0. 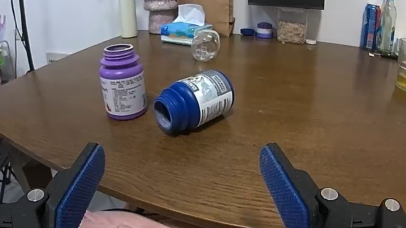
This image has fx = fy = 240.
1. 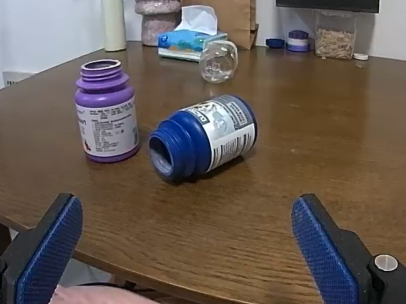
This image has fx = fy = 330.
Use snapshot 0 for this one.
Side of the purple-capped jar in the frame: left.
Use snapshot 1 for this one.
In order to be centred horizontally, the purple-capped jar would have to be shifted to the right.
